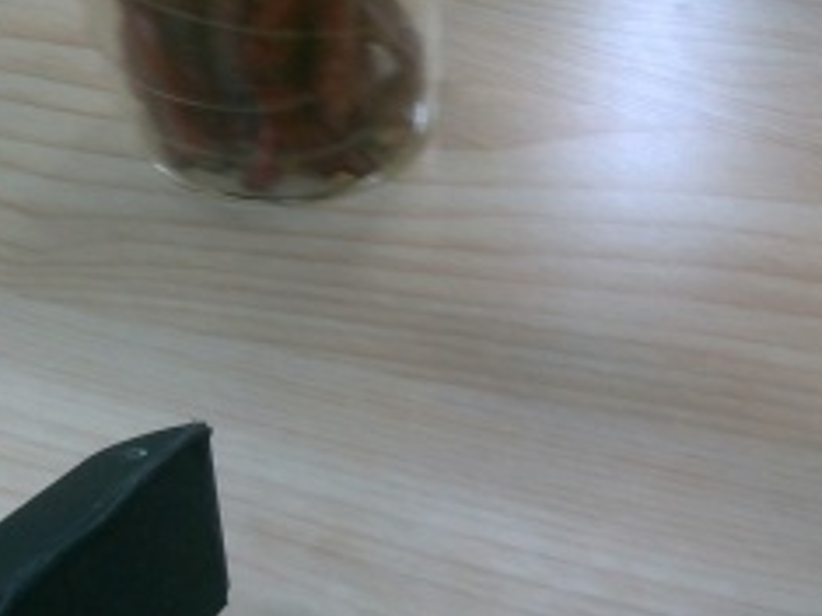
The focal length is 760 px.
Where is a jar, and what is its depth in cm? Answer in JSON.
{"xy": [281, 68], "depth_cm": 12.8}
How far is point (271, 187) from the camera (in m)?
0.15
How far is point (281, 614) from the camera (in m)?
0.11
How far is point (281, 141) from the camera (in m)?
0.14
